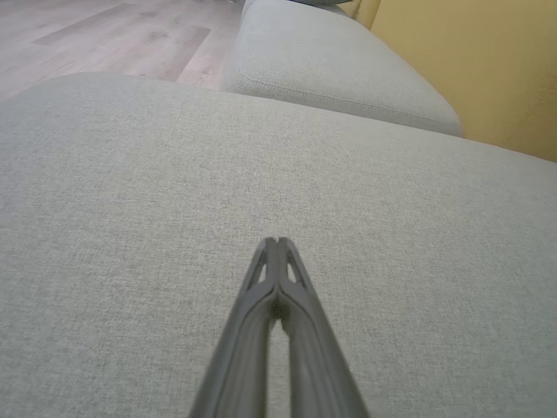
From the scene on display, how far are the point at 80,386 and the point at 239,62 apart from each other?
0.649 m

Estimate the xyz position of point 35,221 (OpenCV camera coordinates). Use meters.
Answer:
(-0.164, 0.008, 0.186)

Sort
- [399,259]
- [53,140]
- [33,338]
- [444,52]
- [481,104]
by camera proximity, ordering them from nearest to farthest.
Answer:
[33,338] → [399,259] → [53,140] → [481,104] → [444,52]

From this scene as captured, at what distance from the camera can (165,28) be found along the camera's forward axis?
187.8 cm

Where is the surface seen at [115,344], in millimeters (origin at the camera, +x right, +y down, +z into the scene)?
(-86, 72, 145)

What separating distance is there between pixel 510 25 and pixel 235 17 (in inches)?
96.55

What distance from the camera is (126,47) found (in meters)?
1.486

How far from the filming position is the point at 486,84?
67.0 centimetres

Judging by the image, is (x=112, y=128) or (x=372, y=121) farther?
(x=372, y=121)

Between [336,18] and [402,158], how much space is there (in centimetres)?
118.6

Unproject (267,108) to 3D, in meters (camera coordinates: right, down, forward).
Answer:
(-0.015, -0.136, 0.390)

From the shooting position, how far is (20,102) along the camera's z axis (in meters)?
0.298

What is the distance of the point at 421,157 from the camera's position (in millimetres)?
350

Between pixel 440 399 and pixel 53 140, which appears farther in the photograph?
pixel 53 140

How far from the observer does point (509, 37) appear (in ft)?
2.056

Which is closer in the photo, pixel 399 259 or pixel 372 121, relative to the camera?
pixel 399 259

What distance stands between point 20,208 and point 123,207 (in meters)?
0.069

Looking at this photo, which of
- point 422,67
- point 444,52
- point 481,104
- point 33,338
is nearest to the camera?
point 33,338

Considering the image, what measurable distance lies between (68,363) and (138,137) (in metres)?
0.203

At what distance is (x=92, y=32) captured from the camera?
5.135 feet

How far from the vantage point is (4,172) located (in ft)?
0.702

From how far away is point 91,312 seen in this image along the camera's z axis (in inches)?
6.01

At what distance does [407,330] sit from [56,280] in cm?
21.9
